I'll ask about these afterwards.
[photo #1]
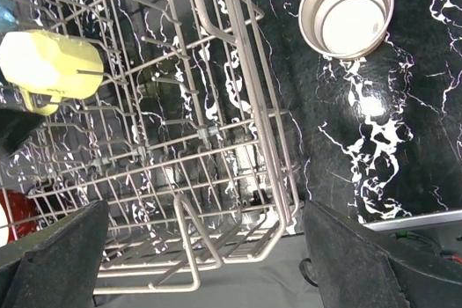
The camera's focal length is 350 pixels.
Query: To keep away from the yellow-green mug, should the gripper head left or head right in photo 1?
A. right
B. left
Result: A. right
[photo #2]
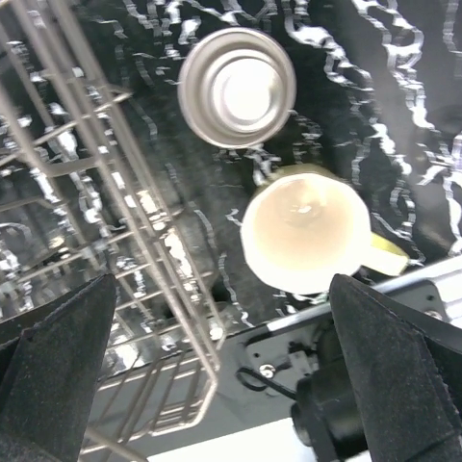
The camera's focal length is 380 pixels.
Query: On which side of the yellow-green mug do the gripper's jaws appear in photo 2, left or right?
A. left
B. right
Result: A. left
